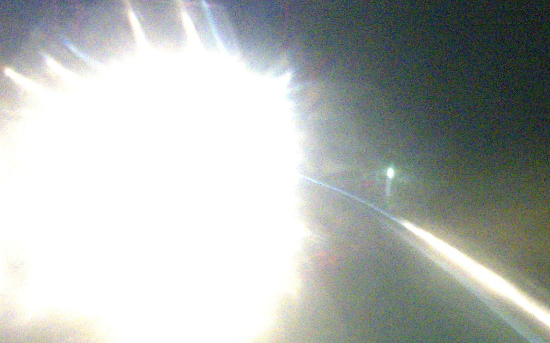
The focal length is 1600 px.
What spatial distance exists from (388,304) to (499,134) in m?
35.1

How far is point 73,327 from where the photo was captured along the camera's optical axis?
1324cm

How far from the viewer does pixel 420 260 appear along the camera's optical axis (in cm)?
2123

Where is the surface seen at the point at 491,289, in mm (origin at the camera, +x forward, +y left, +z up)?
(17212, -2342, -1266)

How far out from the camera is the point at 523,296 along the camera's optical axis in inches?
642

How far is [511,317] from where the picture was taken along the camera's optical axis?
14.6 meters

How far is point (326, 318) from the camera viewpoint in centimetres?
1451

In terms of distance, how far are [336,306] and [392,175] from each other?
3015 centimetres

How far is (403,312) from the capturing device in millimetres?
14956

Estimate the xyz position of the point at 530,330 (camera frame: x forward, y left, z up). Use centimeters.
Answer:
(1370, -219, -136)

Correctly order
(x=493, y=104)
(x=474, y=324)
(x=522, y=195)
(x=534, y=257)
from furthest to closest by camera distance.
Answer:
(x=493, y=104), (x=522, y=195), (x=534, y=257), (x=474, y=324)

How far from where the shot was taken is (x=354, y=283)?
59.4 ft

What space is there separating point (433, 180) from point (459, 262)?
78.8ft

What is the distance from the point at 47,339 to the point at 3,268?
0.64 meters

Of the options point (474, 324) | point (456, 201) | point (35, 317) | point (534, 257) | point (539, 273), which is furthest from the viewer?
point (456, 201)

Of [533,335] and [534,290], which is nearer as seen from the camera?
[533,335]

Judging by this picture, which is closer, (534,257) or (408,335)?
(408,335)

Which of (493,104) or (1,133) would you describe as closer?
(1,133)

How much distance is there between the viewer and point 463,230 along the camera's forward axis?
1053 inches

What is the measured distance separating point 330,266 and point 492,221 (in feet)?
36.9

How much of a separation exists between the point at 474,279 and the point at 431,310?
3734 mm

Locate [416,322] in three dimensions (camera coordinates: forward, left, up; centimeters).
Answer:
(1419, -126, -133)

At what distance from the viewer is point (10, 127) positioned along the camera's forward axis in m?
12.1
